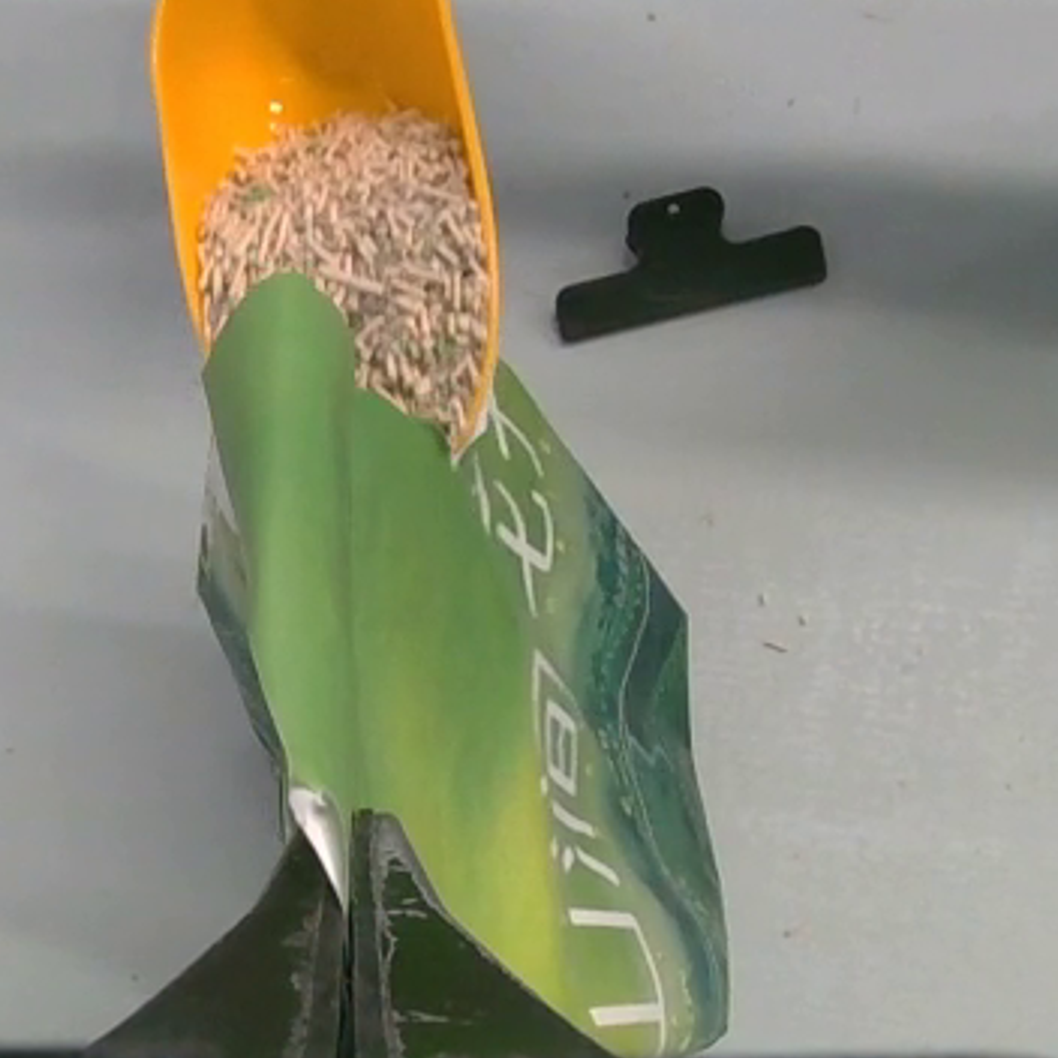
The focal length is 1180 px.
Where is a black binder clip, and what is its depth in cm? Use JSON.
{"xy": [686, 275], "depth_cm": 44.5}
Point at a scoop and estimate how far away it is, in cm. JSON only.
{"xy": [284, 28], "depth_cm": 22.7}
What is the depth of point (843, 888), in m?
0.39
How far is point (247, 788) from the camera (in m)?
0.45
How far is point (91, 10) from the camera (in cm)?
55.8
